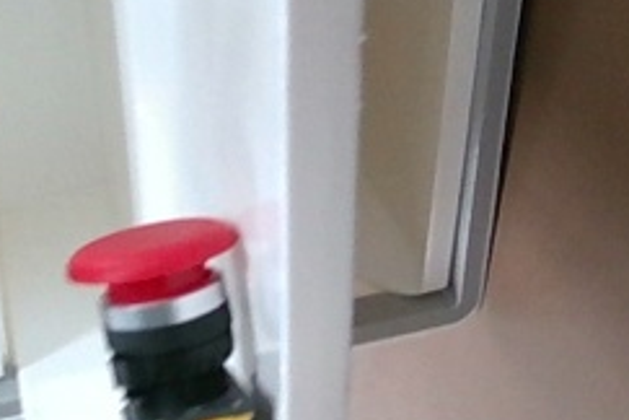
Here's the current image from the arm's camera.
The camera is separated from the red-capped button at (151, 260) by 21 centimetres.
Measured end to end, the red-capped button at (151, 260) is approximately 4 centimetres.
